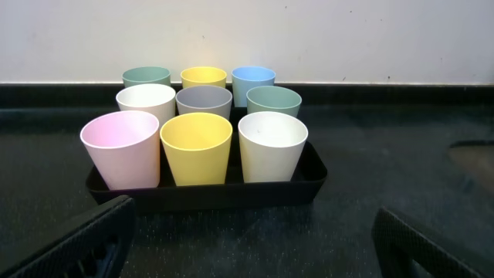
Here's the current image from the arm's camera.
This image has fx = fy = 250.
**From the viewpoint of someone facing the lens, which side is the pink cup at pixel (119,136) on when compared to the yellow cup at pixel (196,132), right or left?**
right

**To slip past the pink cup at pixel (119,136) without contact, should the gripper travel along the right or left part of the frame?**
right

